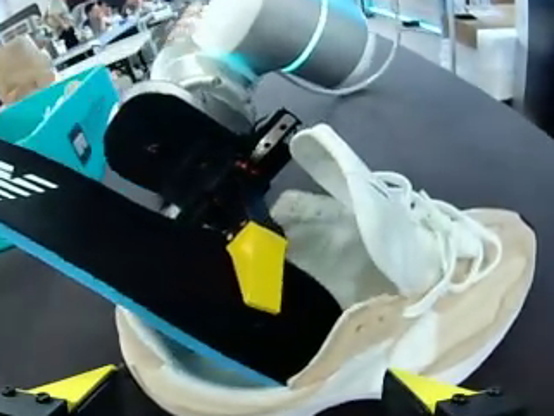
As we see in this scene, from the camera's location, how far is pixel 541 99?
5.270 ft

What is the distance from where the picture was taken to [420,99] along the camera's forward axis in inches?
20.77

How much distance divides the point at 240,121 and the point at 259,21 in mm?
115

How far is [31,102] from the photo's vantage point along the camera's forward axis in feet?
2.112

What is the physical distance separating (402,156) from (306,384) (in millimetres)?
323

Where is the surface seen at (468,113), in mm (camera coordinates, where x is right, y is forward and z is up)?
(282, 473, 143)

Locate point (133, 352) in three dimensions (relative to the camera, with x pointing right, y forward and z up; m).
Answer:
(-0.069, 0.157, -0.070)

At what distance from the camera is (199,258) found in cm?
16.3

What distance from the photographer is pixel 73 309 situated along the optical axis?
0.317 m

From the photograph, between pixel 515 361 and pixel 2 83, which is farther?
pixel 2 83

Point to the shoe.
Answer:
(413, 271)

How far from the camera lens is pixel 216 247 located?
177mm

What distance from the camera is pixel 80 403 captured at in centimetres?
6.9

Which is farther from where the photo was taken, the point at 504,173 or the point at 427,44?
the point at 427,44

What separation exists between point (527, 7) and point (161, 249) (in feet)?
6.785

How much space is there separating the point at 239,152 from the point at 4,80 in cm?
221.6

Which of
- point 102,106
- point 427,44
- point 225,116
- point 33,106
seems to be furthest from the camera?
point 427,44

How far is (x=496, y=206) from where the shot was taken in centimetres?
32.1
